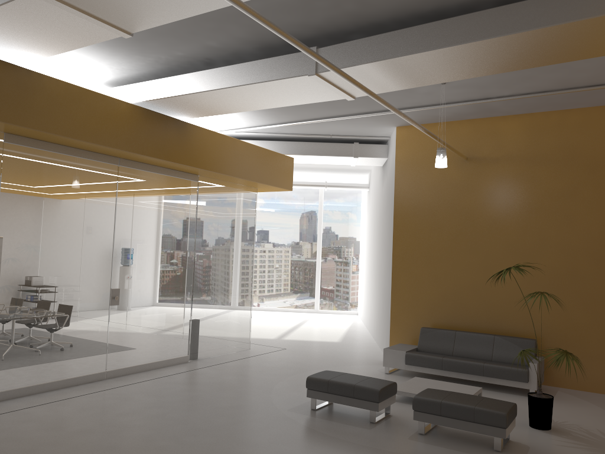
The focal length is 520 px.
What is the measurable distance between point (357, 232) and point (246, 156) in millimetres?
9055

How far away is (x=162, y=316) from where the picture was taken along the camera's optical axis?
28.3ft

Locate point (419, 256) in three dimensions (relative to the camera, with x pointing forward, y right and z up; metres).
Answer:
(9.73, 2.17, -0.55)

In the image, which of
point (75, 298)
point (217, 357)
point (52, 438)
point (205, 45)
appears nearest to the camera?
point (52, 438)

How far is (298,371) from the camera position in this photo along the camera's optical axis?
875 centimetres

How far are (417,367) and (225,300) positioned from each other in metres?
3.73

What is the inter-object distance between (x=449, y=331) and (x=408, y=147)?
350cm

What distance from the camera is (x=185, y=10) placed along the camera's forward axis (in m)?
4.78

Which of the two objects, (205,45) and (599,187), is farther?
(599,187)

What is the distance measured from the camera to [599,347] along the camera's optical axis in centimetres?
811

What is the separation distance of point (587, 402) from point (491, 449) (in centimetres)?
298

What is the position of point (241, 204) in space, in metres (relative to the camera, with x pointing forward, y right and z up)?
(10.35, -1.21, 0.44)

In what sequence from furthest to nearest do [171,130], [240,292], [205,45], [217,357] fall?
[240,292] > [217,357] > [171,130] > [205,45]

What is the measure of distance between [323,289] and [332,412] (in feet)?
37.9

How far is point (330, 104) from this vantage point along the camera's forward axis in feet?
29.0

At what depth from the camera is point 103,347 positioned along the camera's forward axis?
7.67 metres

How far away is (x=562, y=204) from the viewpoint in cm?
852

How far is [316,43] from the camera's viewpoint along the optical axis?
6357 mm

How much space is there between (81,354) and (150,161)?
2.99 metres

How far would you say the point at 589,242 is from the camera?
8.28m

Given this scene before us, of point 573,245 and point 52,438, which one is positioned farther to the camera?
point 573,245

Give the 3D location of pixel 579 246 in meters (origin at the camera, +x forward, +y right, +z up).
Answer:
(8.35, 4.42, -0.31)

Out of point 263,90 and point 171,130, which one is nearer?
point 263,90
